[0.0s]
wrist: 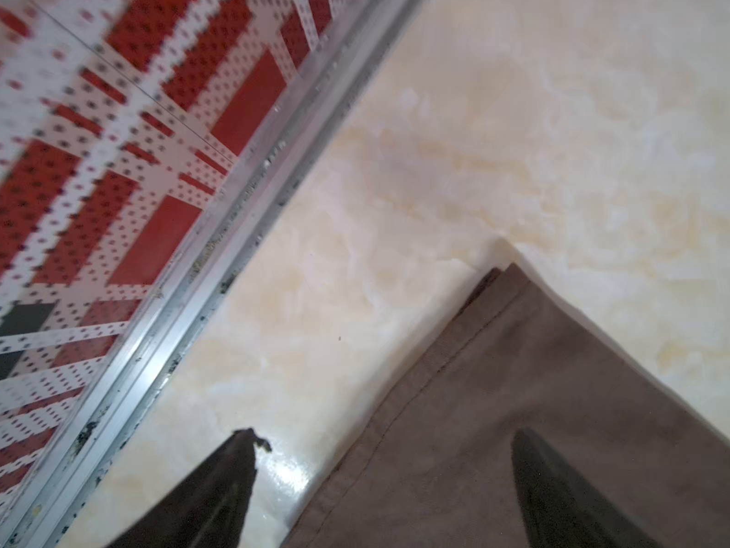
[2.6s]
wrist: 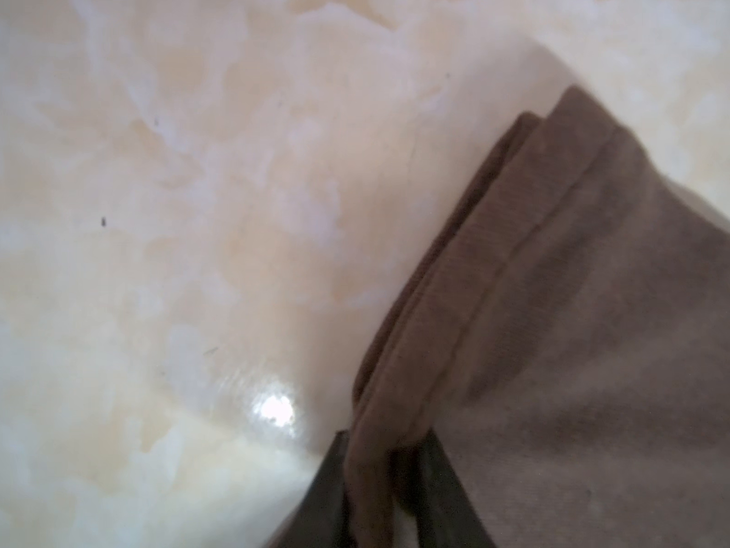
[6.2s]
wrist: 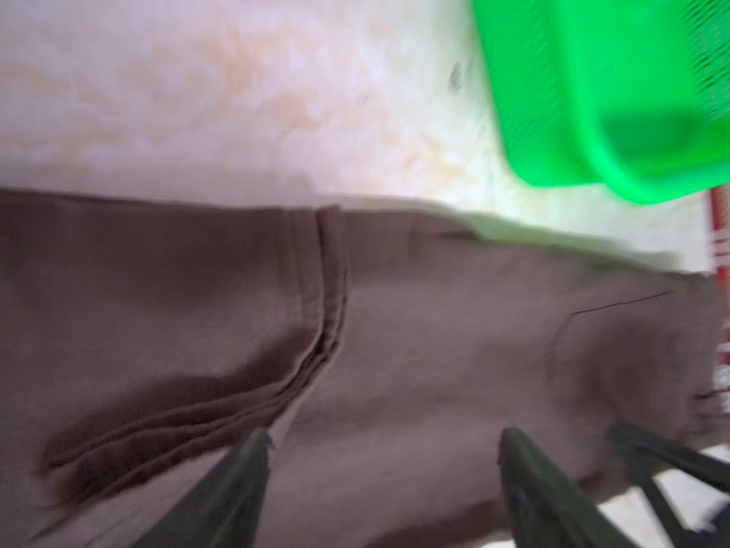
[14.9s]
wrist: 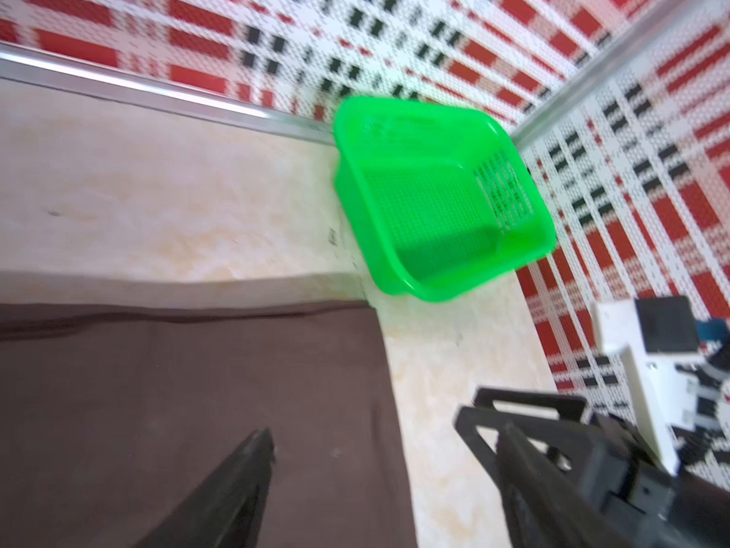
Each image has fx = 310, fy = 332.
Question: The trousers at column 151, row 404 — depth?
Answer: 263 millimetres.

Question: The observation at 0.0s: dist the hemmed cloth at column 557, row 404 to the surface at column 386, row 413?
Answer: 104 millimetres.

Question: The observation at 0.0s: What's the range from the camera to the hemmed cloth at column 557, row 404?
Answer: 183 millimetres.

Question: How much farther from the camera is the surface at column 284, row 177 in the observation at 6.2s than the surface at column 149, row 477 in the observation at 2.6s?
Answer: 110 millimetres.

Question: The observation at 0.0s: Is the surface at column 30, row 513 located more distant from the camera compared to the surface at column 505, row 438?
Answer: Yes.

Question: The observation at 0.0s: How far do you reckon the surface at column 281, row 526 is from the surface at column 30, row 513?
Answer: 218 millimetres.

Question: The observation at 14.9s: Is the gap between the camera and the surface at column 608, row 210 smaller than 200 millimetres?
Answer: No.

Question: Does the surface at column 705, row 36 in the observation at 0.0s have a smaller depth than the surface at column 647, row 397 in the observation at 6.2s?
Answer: Yes.

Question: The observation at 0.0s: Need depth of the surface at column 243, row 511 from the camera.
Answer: 92 millimetres.

